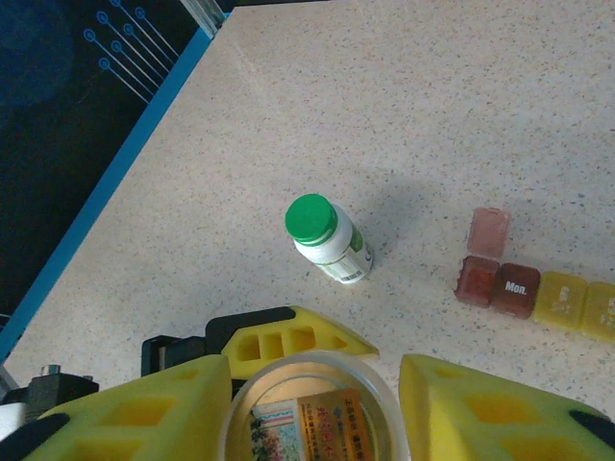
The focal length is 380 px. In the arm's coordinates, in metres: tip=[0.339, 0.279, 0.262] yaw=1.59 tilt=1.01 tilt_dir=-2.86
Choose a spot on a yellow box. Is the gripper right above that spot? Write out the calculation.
Yellow box: at (558, 307)
Spot straight below the gripper: (314, 374)
Offset right in the picture ≈ 0.098 m
Offset up in the picture ≈ 0.067 m
Picture right, in the arm's axes = (cos(yaw), sin(yaw)) = (cos(1.59), sin(1.59)) = (-0.019, 1.000)
Picture up, in the arm's axes = (-sin(yaw), cos(yaw)) = (-1.000, -0.019)
Move = offset right · picture right + offset up · picture up = 0.098 · (-0.019, 1.000) + 0.067 · (-1.000, -0.019) = (-0.069, 0.097) m
Goal = tip + move = (0.339, 0.279) + (-0.069, 0.097) = (0.270, 0.376) m
Distance to move = √((-0.069)² + 0.097²) = 0.119 m
Lined up (within 0.02 m)? 0.119 ≥ 0.02, so no
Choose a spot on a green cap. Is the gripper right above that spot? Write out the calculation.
Green cap: at (310, 215)
Spot straight below the gripper: (314, 374)
Offset right in the picture ≈ -0.059 m
Offset up in the picture ≈ 0.138 m
Picture right, in the arm's axes = (cos(yaw), sin(yaw)) = (cos(1.59), sin(1.59)) = (-0.019, 1.000)
Picture up, in the arm's axes = (-sin(yaw), cos(yaw)) = (-1.000, -0.019)
Move = offset right · picture right + offset up · picture up = -0.059 · (-0.019, 1.000) + 0.138 · (-1.000, -0.019) = (-0.137, -0.062) m
Goal = tip + move = (0.339, 0.279) + (-0.137, -0.062) = (0.202, 0.217) m
Distance to move = √((-0.137)² + (-0.062)²) = 0.150 m
Lined up (within 0.02 m)? 0.150 ≥ 0.02, so no
